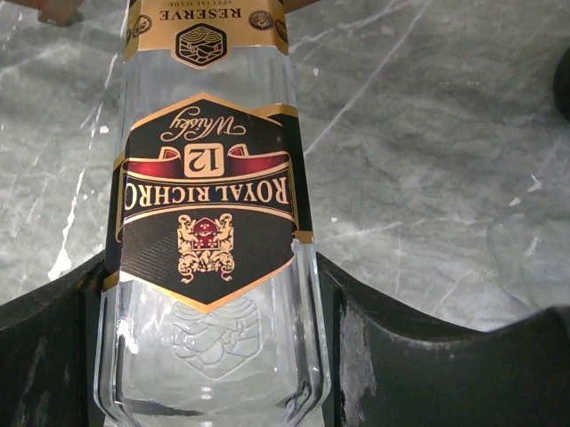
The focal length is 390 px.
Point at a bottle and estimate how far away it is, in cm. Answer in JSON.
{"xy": [212, 358], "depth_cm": 9.9}
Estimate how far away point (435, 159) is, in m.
0.266
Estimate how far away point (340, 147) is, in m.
0.281
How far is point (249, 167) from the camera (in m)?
0.119
